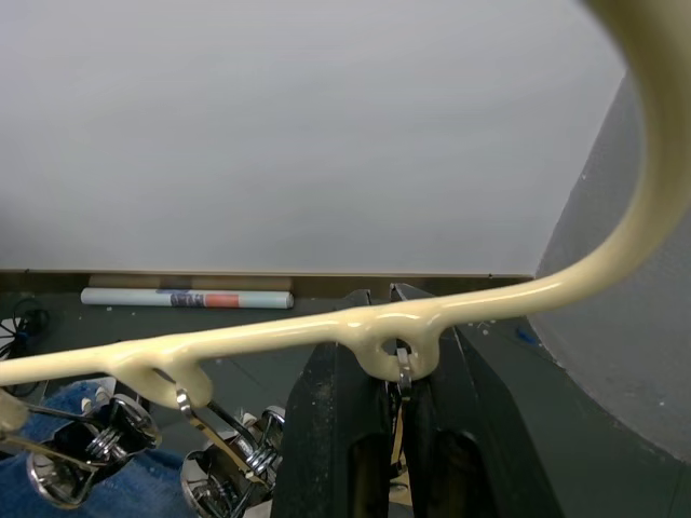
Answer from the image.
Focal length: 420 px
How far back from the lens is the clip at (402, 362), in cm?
About 6.8 centimetres from the camera.

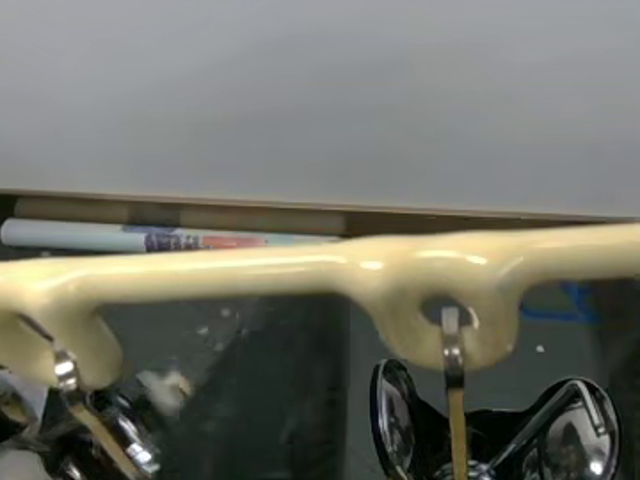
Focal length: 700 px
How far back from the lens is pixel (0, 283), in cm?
About 9.1 centimetres from the camera.

